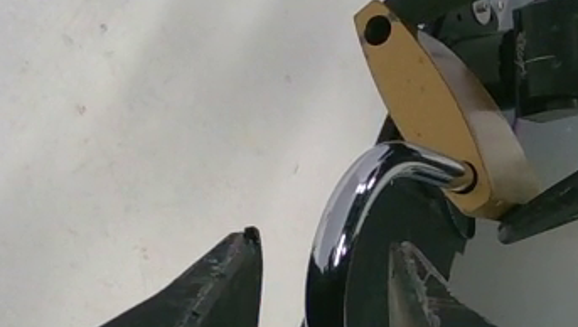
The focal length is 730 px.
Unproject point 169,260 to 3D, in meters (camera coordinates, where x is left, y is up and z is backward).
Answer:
(0.062, -0.051, -0.392)

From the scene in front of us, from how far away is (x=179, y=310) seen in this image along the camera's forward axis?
0.10 metres

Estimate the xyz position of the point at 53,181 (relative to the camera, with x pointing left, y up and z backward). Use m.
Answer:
(0.109, -0.008, -0.349)

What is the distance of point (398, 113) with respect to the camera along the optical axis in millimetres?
198

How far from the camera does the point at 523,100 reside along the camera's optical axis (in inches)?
19.76

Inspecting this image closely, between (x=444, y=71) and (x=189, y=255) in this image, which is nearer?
(x=444, y=71)

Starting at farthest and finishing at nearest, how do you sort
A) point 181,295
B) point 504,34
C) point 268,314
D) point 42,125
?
point 504,34
point 268,314
point 42,125
point 181,295

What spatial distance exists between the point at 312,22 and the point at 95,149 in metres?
0.18

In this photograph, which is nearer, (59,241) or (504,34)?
(59,241)

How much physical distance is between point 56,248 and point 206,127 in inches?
4.33

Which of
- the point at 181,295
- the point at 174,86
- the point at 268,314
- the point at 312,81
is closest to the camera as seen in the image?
the point at 181,295

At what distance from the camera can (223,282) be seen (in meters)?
0.11

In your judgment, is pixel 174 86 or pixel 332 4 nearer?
pixel 174 86

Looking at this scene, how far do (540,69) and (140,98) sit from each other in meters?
0.27

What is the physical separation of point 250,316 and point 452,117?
0.287 feet

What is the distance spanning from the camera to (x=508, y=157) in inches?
7.71

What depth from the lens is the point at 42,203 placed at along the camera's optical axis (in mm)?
345

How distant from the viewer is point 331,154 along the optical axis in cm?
49.0

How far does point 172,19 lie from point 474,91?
23.9cm

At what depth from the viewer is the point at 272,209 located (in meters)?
0.45

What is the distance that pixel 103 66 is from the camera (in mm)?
372

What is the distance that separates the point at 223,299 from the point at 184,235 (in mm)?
298

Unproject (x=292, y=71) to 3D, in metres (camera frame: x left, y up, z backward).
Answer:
(-0.003, 0.059, -0.468)
